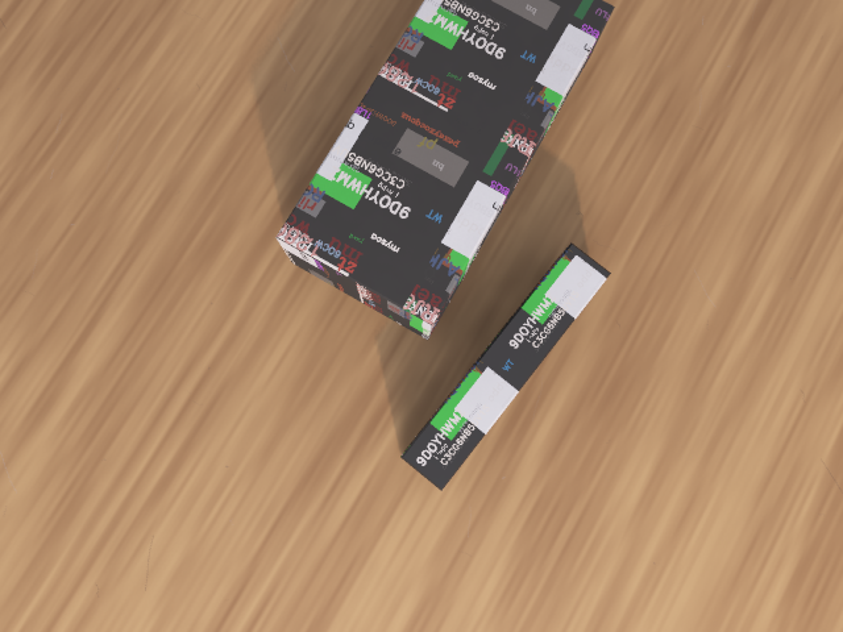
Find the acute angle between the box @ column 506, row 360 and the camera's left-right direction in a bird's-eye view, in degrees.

approximately 51 degrees

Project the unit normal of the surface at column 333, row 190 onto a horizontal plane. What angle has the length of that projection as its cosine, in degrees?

approximately 90 degrees

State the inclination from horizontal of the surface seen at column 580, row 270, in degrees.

approximately 0 degrees

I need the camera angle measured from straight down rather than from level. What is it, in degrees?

approximately 9 degrees

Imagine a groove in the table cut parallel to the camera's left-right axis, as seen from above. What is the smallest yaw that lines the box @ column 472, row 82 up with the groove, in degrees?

approximately 60 degrees

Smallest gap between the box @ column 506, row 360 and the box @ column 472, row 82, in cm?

approximately 2.2 cm

